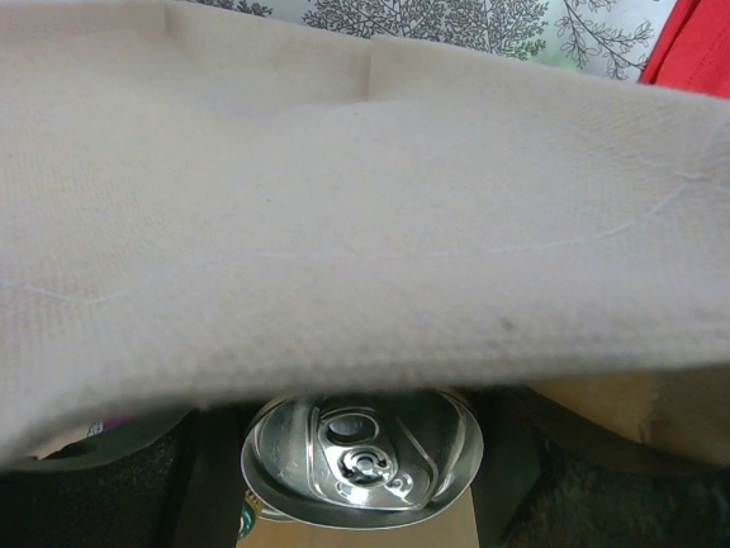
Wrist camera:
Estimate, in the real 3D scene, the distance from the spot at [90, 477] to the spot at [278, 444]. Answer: 5.7cm.
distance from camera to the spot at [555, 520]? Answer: 6.4cm.
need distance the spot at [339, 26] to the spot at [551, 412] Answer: 22.5cm.
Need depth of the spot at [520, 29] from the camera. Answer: 25.2cm.
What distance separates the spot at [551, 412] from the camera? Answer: 8.9cm.
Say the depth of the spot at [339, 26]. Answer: 25.0cm.
